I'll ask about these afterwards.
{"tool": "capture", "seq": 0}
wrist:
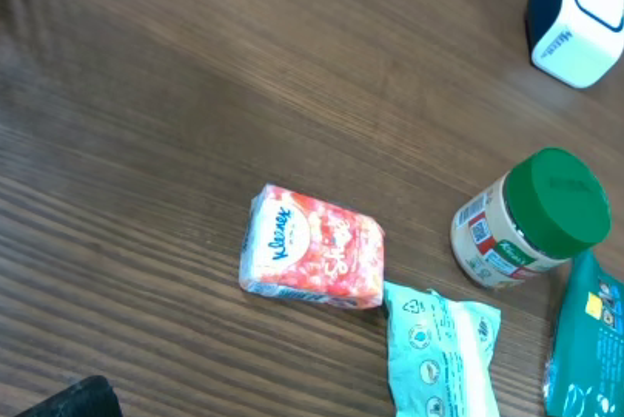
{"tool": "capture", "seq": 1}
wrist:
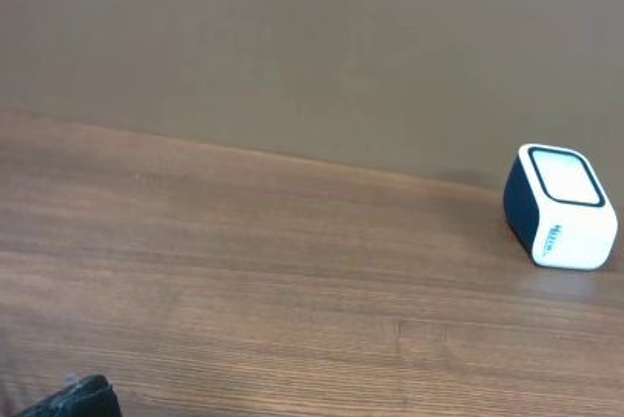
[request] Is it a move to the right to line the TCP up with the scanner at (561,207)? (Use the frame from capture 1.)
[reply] Yep.
